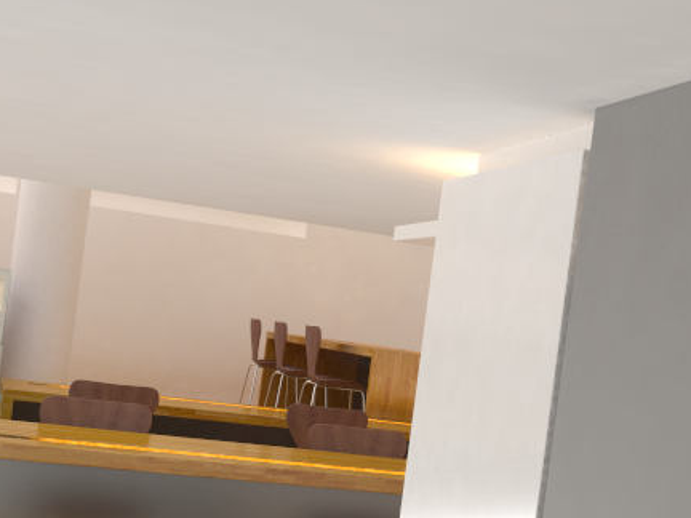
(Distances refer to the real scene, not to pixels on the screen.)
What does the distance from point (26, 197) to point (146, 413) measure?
4247mm

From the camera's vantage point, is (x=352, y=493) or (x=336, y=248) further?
(x=336, y=248)

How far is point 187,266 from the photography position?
11232 millimetres

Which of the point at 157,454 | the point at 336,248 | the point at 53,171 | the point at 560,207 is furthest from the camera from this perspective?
the point at 336,248

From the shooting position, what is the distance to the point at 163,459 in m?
4.36

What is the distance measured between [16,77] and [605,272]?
0.60 meters

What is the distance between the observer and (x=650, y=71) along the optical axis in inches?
34.6

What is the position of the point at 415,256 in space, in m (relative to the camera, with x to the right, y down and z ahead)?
(0.57, -0.02, 11.67)

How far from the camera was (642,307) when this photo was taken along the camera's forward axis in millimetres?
905

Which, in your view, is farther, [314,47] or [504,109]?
[504,109]

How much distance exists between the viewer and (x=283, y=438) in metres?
7.62

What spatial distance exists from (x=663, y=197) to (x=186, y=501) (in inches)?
143

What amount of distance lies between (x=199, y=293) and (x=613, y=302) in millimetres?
10388

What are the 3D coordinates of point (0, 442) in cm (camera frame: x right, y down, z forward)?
(-100, 54, 426)

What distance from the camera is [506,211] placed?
1.19 m

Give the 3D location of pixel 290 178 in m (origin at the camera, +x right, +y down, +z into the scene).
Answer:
(-0.07, -0.10, 1.84)

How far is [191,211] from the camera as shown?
1147cm

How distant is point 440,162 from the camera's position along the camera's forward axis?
1465mm

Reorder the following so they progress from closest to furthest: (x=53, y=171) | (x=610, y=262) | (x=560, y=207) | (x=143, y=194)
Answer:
(x=610, y=262) → (x=560, y=207) → (x=53, y=171) → (x=143, y=194)

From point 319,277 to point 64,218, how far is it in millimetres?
2808

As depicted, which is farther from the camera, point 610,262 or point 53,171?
point 53,171

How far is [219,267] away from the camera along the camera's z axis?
11294 millimetres

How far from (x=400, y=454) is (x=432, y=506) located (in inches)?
166
